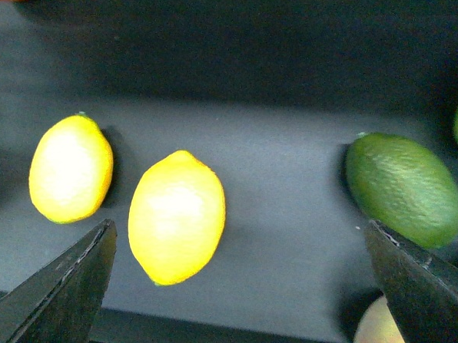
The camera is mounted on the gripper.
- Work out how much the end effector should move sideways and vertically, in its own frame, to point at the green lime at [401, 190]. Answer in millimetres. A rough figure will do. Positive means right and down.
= +107, +39
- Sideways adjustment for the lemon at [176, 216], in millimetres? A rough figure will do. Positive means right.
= -31
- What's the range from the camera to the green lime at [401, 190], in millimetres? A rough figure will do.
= 186
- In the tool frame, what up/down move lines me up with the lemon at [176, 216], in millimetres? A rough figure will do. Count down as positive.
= +57
